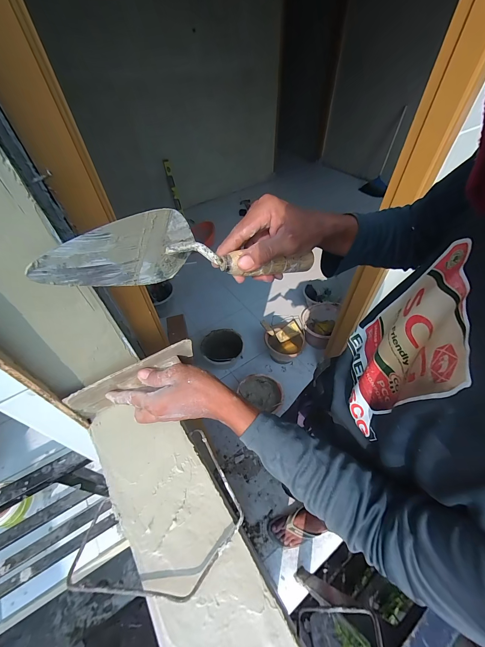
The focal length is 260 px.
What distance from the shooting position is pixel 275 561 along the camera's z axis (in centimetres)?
104.2

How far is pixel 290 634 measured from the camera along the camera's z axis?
0.814ft

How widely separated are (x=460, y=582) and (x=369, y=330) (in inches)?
10.26

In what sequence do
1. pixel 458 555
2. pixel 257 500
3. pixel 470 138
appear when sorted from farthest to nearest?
pixel 257 500, pixel 470 138, pixel 458 555

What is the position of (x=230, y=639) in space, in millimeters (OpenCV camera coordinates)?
(-12, 308, 245)

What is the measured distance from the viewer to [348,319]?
1201 millimetres

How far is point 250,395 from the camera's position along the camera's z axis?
1395mm

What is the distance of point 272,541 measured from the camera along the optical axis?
1070 mm

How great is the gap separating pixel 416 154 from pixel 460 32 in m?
0.209

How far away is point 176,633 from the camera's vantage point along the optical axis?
248 millimetres

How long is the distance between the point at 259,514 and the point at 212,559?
3.459 feet

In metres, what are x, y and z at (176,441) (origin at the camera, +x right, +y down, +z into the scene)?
(-0.095, 0.171, 0.369)

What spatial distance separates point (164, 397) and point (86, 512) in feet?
3.129

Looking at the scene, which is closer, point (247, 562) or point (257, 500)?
point (247, 562)

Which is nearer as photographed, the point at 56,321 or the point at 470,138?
the point at 56,321

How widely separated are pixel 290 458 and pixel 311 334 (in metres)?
1.336

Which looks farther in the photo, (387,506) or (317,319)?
(317,319)

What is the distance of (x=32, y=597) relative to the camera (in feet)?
3.493

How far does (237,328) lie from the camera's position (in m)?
1.943

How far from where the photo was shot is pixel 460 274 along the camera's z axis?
20.2cm

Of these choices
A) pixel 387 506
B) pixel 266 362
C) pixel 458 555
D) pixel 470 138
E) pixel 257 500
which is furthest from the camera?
pixel 266 362

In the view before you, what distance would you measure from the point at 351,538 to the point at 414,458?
0.110 m

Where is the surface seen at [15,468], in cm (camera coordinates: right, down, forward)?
(-124.5, 80.1, 140.5)
